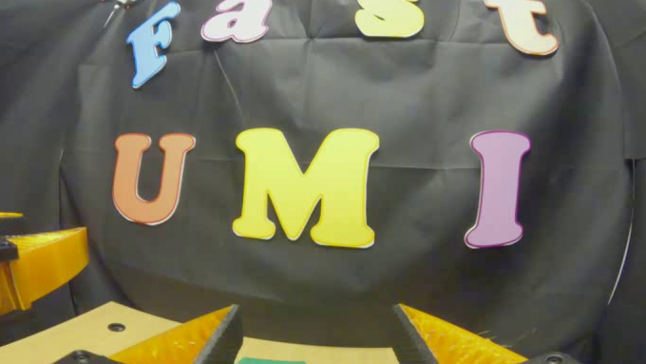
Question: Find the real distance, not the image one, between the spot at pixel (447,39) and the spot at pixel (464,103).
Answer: 22.9 cm

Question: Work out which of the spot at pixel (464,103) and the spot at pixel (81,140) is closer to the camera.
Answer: the spot at pixel (464,103)

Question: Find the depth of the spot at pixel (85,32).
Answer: 79.5 cm

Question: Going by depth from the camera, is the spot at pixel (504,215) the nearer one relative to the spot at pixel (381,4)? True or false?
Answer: true

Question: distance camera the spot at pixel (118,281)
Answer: 76.1 cm

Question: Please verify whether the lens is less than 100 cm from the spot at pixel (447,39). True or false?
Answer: true

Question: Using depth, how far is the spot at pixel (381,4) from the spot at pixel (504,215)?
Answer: 74.1 cm

